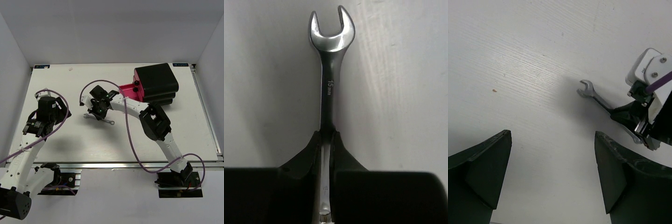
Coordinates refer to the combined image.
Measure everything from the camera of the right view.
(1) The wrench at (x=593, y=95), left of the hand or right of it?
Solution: Right.
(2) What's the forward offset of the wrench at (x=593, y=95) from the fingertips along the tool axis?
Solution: Approximately 0.164 m.
